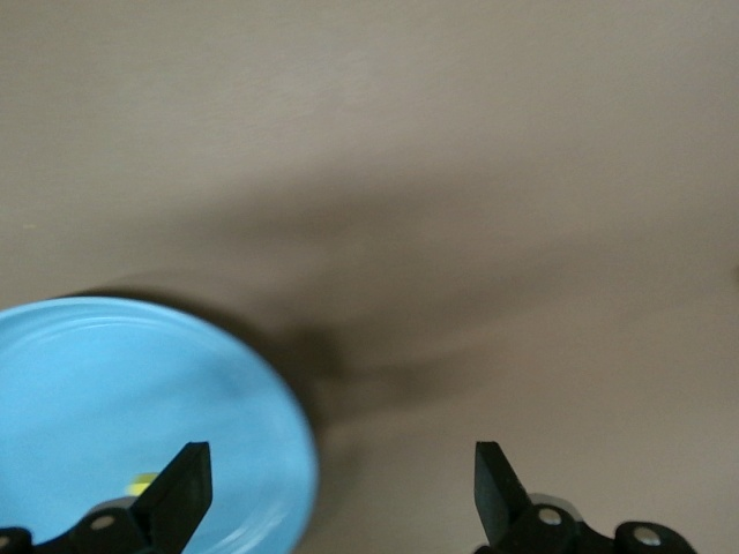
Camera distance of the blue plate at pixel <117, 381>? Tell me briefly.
I'd say 22.6 cm.

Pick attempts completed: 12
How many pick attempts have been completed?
12 pick attempts have been completed.

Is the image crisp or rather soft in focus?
Rather soft and slightly blurry

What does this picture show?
Two black gripper fingers are above a plain beige surface, with a round light blue plate at the lower left that has a small yellow object on it.

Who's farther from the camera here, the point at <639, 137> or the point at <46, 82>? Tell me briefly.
The point at <639, 137> is the farther one.

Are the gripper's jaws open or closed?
The gripper's jaws are open.

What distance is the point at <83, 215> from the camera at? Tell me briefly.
It's 20.8 cm away.

